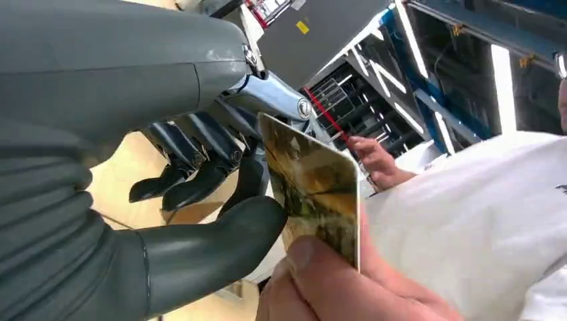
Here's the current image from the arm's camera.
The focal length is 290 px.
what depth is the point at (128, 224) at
16 in.
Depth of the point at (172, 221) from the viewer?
18 in.
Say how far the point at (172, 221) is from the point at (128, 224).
3 in.
